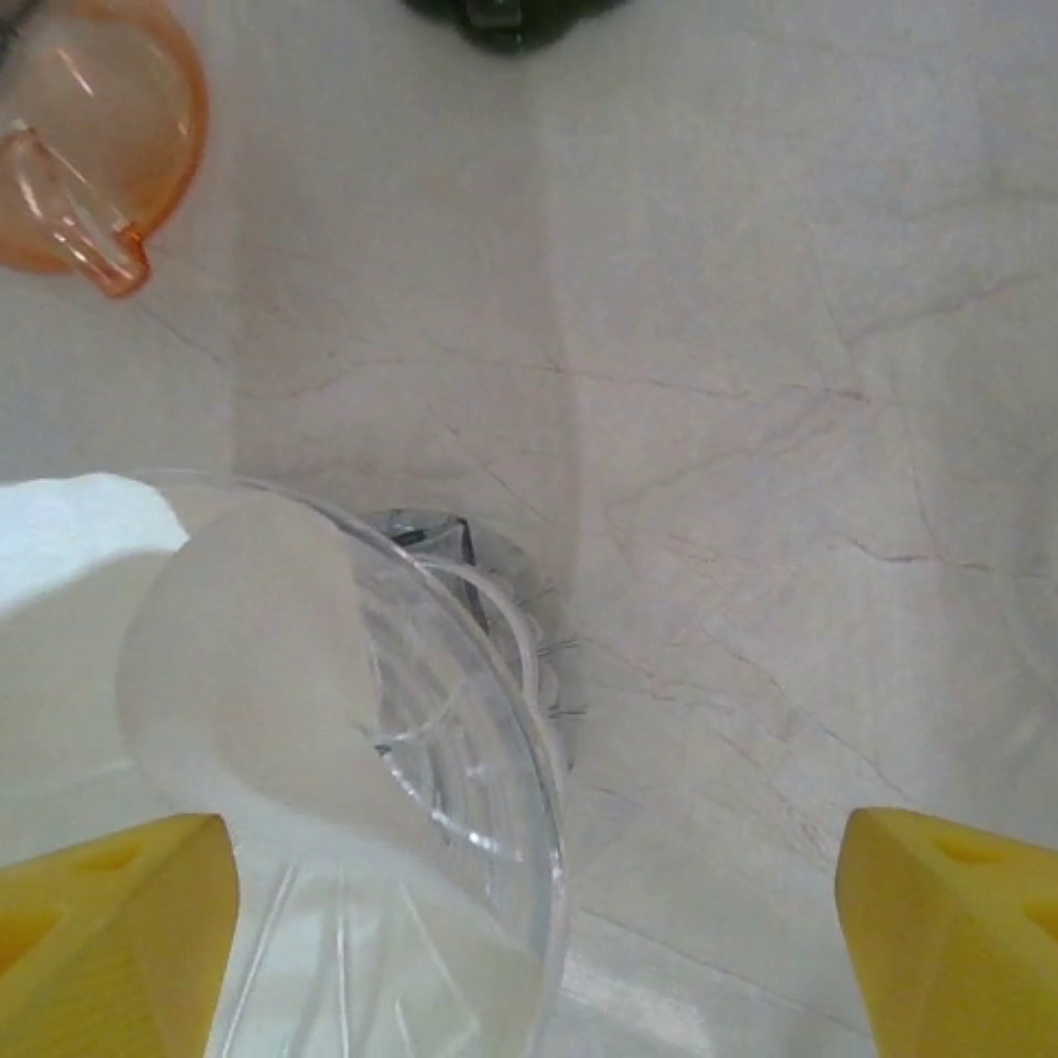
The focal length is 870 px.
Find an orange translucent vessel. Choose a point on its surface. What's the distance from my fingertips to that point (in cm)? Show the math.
Where the fingertips would meet: at (532, 858), depth ≈ 9.3 cm
Orange translucent vessel: at (80, 93), depth ≈ 29.8 cm
Forward = object depth − fingertip depth = 29.8 − 9.3 = 20.5 cm
Right of the fingertips ≈ -15.4 cm
Down from the fingertips ≈ -18.8 cm
Distance = √(forward² + right² + down²) = √(20.5² + (-15.4)² + (-18.8)²) = 31.8 cm
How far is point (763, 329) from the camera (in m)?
0.280
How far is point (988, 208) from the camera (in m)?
0.276
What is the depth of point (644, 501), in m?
0.281
